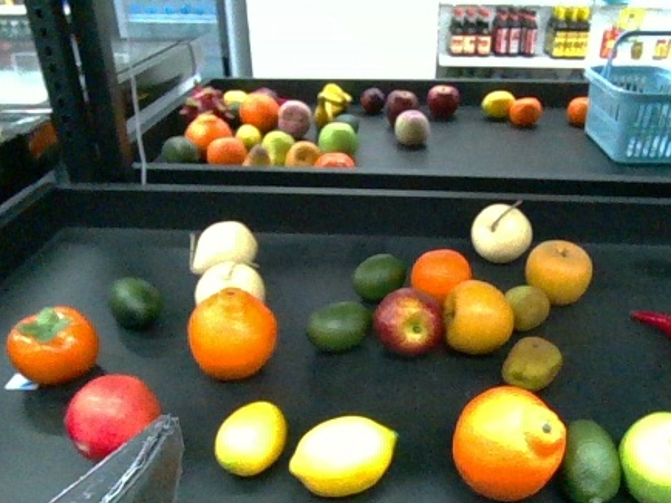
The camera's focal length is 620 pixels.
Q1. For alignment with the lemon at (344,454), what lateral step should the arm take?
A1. Left: 1.5 in

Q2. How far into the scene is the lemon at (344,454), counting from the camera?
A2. Approx. 20.7 in

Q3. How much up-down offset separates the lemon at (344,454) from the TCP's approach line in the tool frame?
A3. Down: 12.0 in

